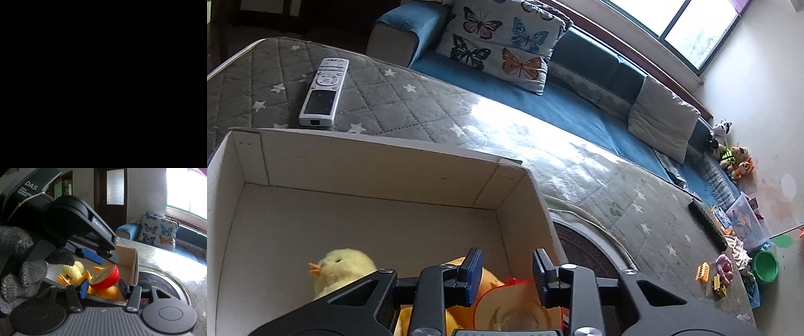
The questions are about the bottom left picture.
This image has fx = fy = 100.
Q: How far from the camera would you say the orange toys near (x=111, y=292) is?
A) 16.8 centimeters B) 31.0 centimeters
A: A
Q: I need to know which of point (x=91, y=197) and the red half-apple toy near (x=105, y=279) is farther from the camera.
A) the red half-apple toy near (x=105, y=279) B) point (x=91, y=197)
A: B
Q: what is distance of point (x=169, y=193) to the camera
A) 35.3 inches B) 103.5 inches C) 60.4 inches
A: C
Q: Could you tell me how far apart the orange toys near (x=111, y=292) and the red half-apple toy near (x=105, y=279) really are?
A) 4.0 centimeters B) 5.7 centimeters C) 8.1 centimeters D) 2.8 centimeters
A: B
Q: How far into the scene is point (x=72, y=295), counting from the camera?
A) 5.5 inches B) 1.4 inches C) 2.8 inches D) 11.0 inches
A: C
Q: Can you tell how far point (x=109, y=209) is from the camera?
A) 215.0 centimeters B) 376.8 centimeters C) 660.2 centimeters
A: A
